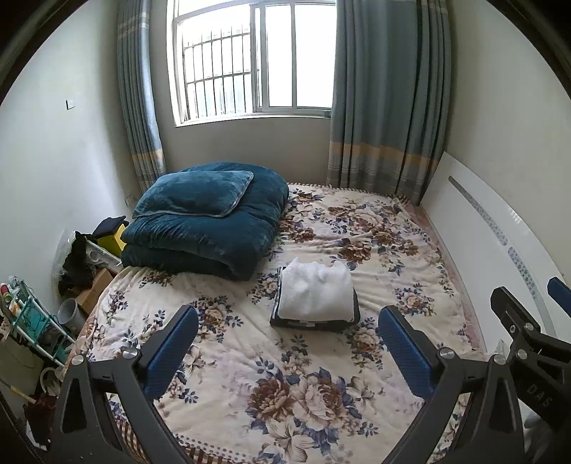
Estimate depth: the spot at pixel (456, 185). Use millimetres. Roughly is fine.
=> 1096 mm
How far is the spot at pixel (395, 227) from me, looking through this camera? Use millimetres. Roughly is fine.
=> 1203 mm
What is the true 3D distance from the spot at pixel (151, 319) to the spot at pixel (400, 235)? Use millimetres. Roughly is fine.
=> 1301 mm
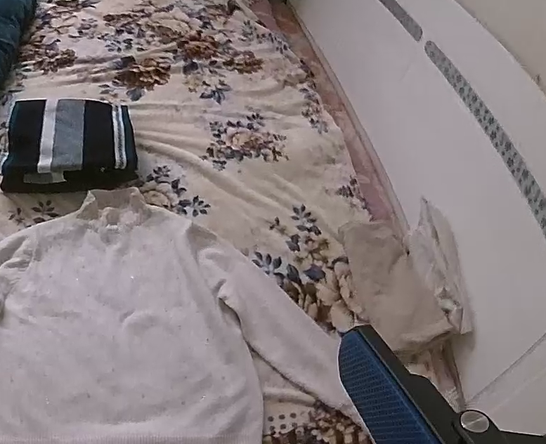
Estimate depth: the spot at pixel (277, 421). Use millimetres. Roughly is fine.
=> 727 mm
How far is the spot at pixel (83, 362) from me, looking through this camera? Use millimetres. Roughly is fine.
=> 695 mm
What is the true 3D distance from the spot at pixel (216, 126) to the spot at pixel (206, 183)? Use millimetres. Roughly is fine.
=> 191 mm
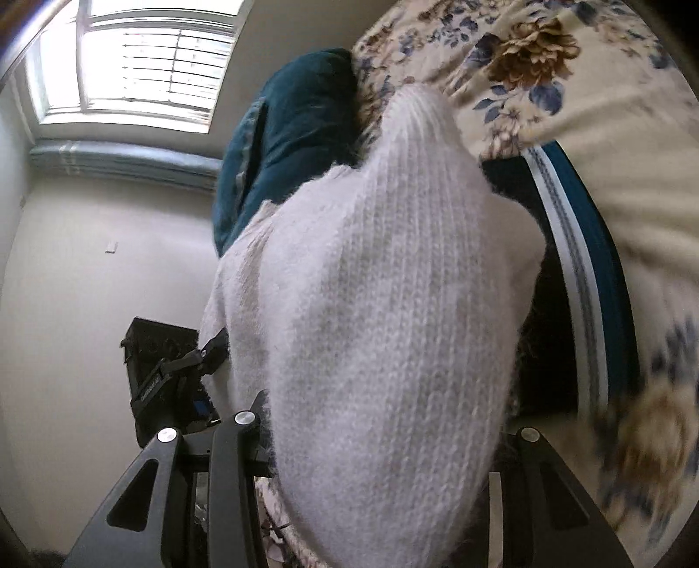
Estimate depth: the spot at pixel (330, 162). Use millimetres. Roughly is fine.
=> 402 mm
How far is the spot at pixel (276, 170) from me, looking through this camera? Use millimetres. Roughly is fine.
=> 381 mm
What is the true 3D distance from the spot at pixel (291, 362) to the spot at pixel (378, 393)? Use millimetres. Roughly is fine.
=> 26 mm
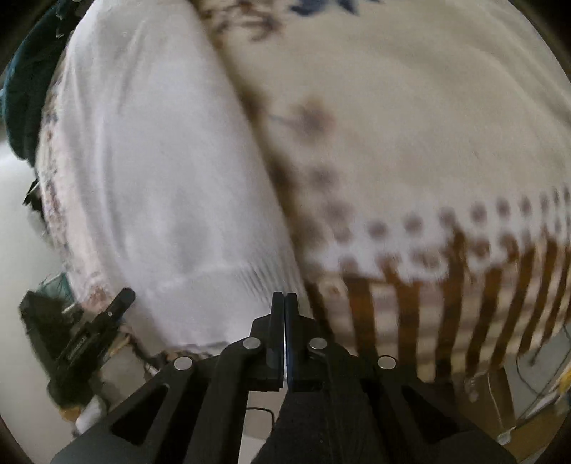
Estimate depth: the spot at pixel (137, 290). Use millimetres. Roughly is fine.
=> 188 mm
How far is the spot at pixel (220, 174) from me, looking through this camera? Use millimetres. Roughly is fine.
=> 127 mm
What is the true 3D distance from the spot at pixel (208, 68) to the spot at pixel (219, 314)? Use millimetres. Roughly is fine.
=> 182 mm
